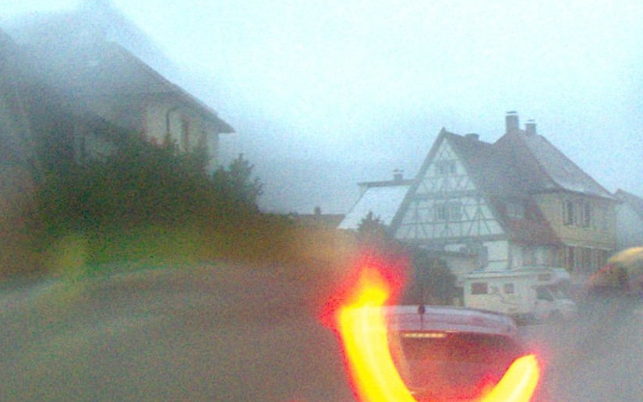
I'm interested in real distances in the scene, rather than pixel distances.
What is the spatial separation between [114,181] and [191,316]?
298cm

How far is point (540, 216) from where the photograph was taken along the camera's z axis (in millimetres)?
78325

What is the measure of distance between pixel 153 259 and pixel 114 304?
44.6 inches

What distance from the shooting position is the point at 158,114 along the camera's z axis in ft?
175

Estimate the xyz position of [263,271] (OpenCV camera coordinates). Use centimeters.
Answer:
(-128, 148, 2807)

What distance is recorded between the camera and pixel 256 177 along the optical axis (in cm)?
2841

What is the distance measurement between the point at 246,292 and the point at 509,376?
21.4 metres

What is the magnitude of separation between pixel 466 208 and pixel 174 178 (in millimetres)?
48132

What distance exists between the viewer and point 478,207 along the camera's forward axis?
73.1 metres

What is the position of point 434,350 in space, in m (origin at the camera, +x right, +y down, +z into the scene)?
(0.57, 0.72, 6.33)

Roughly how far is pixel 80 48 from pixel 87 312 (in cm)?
3494

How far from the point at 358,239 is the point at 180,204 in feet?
32.1

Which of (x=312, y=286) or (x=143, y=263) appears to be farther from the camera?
(x=312, y=286)

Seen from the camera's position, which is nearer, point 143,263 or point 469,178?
point 143,263

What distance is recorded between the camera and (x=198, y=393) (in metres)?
21.5

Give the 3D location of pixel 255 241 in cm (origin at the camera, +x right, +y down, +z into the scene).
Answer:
(-142, 84, 2758)

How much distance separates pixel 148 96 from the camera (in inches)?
2099

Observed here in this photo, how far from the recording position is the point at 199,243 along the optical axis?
26.3 meters

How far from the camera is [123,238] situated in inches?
994

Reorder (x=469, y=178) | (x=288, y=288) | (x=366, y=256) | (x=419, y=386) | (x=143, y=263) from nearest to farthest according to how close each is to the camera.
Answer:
(x=419, y=386)
(x=143, y=263)
(x=288, y=288)
(x=366, y=256)
(x=469, y=178)

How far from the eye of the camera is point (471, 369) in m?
6.25

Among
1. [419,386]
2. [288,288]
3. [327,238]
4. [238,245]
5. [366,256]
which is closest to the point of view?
[419,386]
